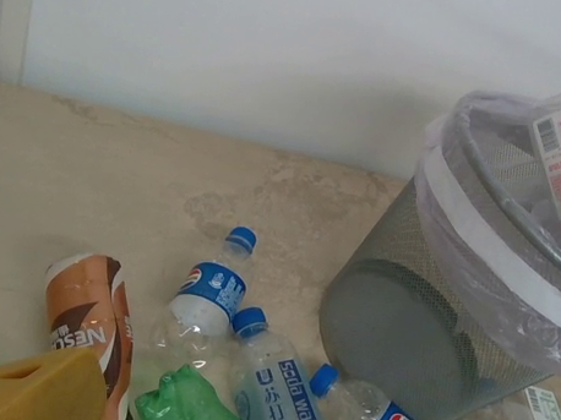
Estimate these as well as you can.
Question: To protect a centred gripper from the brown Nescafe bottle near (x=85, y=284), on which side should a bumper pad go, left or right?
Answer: left

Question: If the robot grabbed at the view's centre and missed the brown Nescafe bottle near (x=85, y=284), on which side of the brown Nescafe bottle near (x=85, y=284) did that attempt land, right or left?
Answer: right

